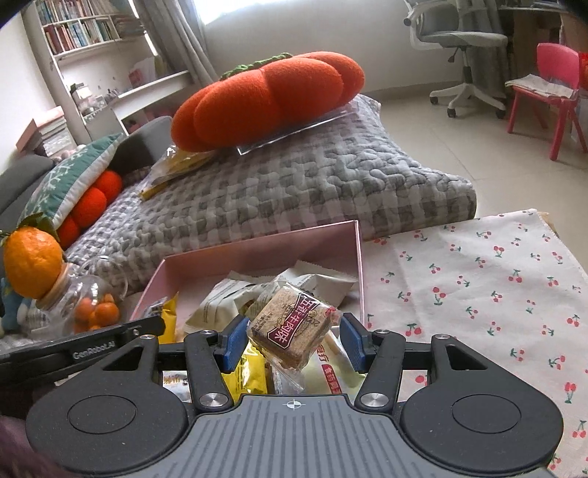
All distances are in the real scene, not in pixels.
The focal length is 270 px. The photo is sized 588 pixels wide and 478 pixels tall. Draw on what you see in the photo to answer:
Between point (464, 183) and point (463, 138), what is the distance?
1.06 metres

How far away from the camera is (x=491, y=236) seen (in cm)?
23.6

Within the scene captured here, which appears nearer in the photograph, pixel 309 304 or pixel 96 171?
pixel 309 304

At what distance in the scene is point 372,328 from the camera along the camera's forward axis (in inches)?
8.70

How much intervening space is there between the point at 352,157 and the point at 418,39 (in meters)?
1.45

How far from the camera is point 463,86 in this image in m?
1.17

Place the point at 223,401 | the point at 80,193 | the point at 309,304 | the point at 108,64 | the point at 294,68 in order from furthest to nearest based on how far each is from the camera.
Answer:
1. the point at 108,64
2. the point at 80,193
3. the point at 294,68
4. the point at 309,304
5. the point at 223,401

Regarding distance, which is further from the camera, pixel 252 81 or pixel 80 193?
pixel 80 193

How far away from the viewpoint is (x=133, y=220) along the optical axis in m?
0.41

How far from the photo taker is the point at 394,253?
26.9 cm

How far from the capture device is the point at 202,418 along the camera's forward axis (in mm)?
50

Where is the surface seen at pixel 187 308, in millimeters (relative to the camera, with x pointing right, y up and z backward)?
(-131, -67, -314)

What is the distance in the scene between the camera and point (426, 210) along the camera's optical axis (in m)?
0.28

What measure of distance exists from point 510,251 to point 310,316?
0.751ft

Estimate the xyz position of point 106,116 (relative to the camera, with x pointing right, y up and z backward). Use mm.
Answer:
(-941, 688, -1003)

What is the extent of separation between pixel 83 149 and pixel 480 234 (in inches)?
35.84

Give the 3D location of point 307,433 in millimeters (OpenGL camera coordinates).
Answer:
(2, -36, -47)

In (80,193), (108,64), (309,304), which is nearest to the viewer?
(309,304)

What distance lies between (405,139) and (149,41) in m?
2.05

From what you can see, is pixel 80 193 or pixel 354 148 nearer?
pixel 354 148

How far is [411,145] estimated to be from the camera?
44.03 inches

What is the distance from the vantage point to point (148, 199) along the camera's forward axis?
46.2cm

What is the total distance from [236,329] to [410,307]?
0.556ft
